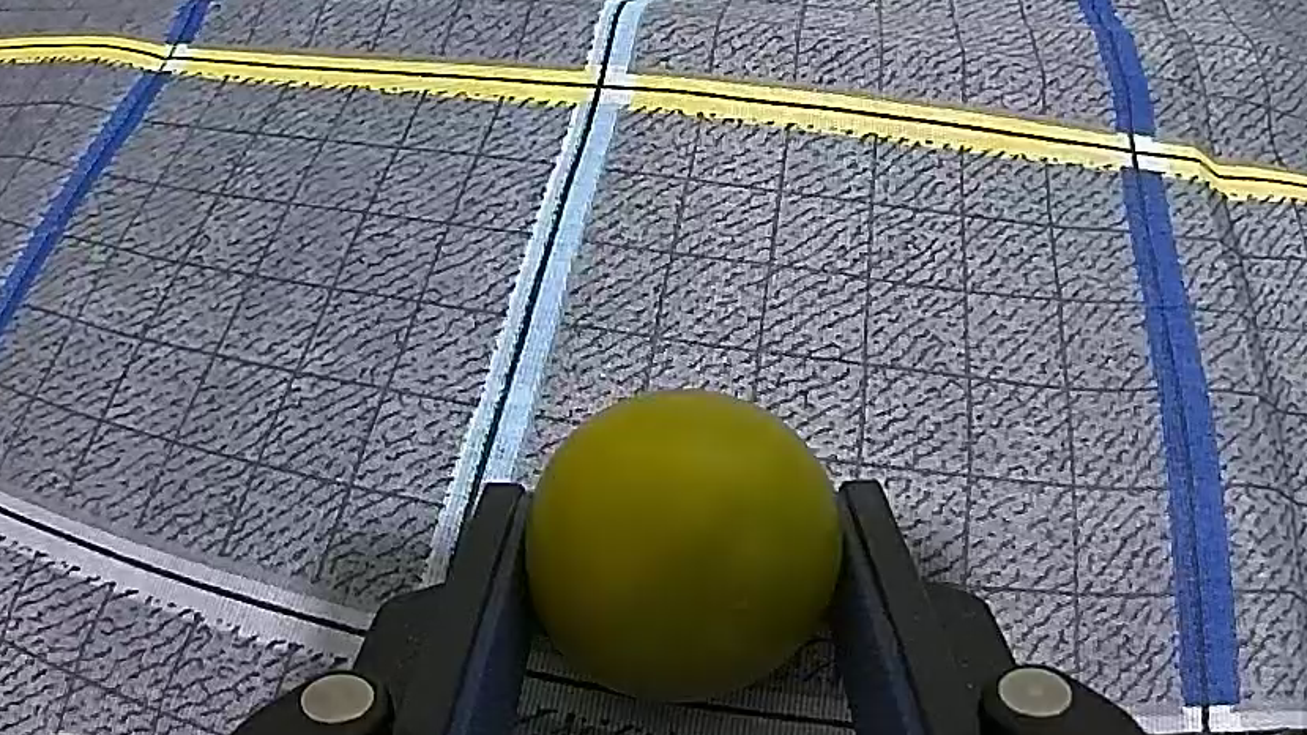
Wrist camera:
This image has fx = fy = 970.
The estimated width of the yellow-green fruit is 1.3 in.
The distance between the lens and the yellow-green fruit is 3.8 in.
